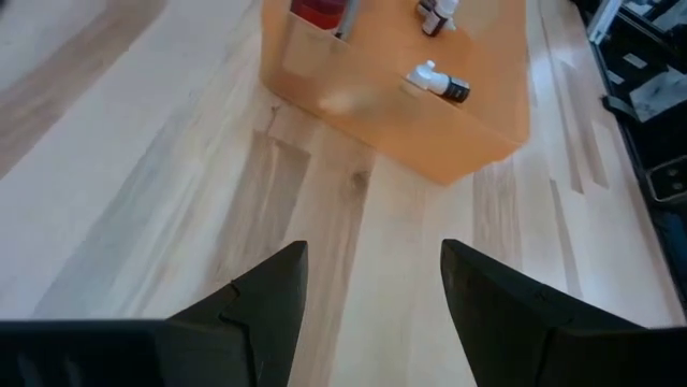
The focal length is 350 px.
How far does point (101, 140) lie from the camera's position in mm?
183

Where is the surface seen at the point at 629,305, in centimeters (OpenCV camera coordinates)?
(23.9, 9.2, 29.0)

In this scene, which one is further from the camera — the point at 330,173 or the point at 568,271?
the point at 568,271

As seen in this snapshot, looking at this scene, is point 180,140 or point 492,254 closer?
point 180,140

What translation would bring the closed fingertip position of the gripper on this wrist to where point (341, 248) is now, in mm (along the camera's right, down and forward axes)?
(-13, 12, 100)

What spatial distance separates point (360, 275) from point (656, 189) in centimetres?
37.5

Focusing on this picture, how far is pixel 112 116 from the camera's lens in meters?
0.191

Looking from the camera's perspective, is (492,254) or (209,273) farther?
(492,254)

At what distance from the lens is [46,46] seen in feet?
0.640

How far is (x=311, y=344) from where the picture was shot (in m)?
0.177

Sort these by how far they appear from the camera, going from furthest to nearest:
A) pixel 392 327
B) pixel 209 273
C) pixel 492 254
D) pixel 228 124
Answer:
1. pixel 492 254
2. pixel 228 124
3. pixel 392 327
4. pixel 209 273

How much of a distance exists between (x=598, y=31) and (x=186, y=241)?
2.311 ft

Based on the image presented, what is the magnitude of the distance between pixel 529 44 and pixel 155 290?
0.514 metres

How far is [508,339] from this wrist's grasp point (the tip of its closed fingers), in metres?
0.047

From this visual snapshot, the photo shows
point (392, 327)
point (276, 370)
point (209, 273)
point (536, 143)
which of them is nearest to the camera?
point (276, 370)

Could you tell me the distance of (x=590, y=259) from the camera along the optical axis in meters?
0.299

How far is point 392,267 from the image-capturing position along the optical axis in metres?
0.217

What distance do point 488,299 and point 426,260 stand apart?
0.157m

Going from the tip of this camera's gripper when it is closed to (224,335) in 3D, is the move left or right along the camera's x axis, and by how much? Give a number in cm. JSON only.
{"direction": "left", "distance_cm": 2.9}

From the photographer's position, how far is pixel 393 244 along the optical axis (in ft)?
0.740

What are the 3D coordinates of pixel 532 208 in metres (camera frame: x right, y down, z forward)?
(0.162, 0.010, 0.300)

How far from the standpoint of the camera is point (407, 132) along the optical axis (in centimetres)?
23.3

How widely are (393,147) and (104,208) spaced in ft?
0.585

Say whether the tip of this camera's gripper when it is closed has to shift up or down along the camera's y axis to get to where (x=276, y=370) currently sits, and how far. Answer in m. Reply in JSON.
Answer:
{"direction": "down", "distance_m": 0.019}

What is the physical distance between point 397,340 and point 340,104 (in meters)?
0.150

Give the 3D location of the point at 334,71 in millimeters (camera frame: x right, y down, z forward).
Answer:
(-7, -76, 210)

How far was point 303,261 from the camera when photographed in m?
0.095
